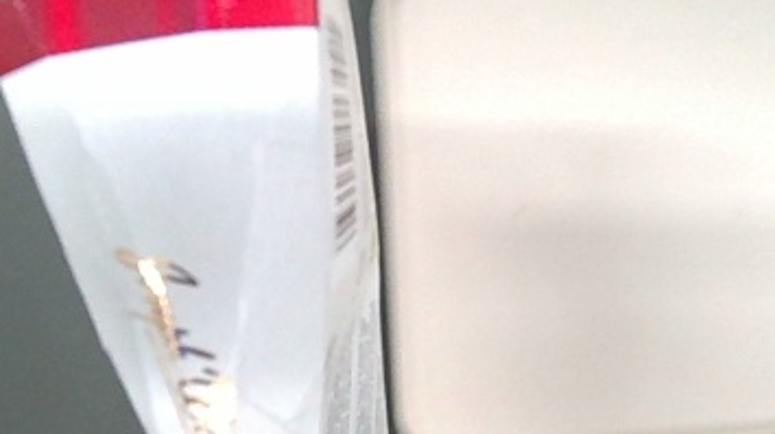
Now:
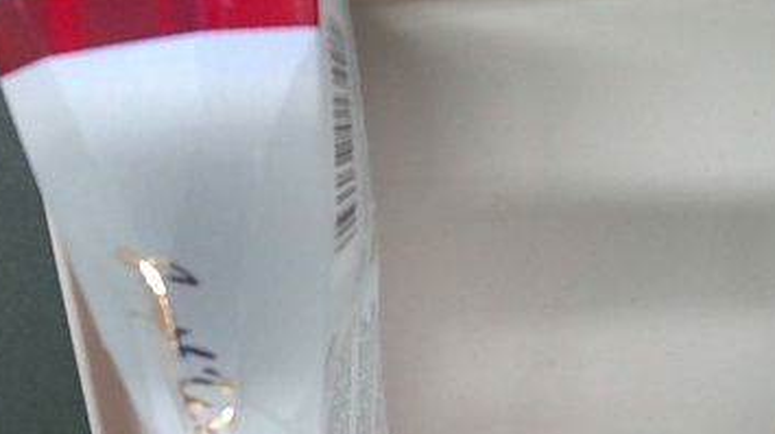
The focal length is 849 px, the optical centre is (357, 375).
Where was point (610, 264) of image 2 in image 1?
[642, 96]
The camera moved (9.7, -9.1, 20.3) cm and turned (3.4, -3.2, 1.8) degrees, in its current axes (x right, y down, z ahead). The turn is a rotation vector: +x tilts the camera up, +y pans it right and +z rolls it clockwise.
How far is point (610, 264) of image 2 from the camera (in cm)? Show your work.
In image 1: (642, 96)
Lens distortion: small
With the camera's turn undone = (642, 96) rotated by (-3.4, 3.2, -1.8) degrees = (682, 136)
Disparity in y = 136 - 264 = -128 px
Pixels from centre = 136 - 375 = -239 px
Depth = (focal length * move down - pixels from centre * move ahead) / disparity = (849 * (-9.1) - (-239) * 20.3) / (-128) = (-7725.9 - (-4851.7)) / (-128) = -2874.2 / (-128) = 22.5 cm
